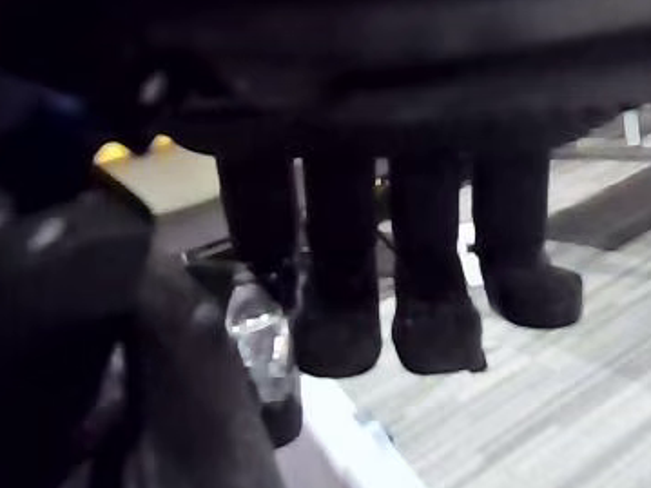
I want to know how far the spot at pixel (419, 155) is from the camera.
around 3.8 in
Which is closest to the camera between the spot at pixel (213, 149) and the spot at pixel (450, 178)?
the spot at pixel (213, 149)
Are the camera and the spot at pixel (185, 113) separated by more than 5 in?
no
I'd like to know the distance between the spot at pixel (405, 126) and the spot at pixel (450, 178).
around 1.8 in
